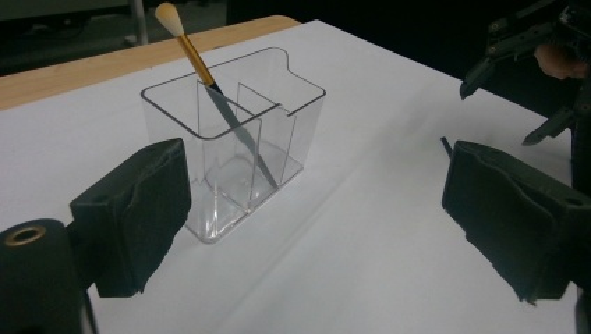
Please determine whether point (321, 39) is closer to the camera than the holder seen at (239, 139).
No.

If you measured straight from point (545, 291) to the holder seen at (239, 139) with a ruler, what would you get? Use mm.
148 millimetres.

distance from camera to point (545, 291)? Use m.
0.068 metres.

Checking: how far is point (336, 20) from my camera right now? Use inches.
45.9 inches.

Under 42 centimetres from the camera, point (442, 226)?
Yes.

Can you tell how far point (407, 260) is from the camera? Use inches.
9.7 inches.

